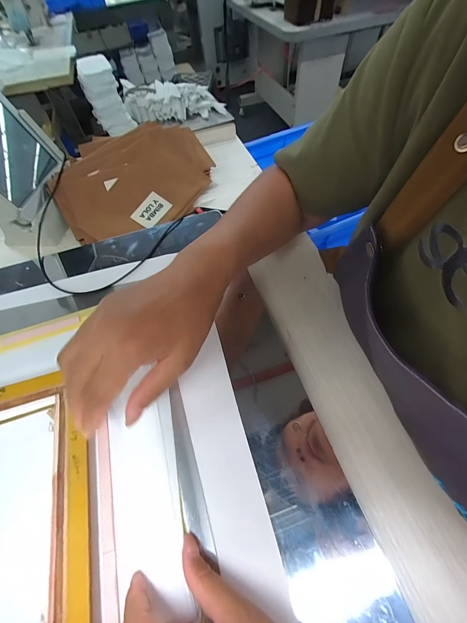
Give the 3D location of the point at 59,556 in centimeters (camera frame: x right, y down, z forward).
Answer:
(-13.0, 18.3, 20.2)

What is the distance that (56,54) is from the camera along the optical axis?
1.310 m

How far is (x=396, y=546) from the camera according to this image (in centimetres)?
21.2

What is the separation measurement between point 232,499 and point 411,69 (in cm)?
35.1

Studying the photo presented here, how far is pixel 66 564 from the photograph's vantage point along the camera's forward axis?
0.198 m

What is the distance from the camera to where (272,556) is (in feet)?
0.674

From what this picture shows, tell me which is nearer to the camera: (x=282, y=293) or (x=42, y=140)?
(x=282, y=293)

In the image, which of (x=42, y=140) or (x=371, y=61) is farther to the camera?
(x=42, y=140)

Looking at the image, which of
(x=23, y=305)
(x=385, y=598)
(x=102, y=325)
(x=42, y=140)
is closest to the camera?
(x=102, y=325)

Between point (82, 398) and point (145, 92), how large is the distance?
170.6cm

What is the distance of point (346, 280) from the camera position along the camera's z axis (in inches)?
10.14

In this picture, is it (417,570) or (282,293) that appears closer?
(417,570)

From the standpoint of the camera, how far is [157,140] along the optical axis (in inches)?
18.05

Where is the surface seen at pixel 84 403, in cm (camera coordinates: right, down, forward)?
(-10.6, 6.5, 19.3)

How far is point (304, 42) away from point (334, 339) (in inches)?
70.63

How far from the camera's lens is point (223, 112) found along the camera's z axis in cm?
140.3

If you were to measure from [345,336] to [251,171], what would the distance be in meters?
0.366

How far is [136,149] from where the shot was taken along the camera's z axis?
1.446 feet

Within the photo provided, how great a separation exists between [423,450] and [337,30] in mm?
2026

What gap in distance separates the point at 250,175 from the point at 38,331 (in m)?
0.427

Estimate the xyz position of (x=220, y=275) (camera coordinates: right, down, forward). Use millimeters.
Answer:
(-11, -30, 227)

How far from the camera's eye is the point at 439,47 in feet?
0.555

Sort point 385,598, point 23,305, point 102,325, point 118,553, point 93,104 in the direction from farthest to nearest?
1. point 93,104
2. point 23,305
3. point 385,598
4. point 118,553
5. point 102,325
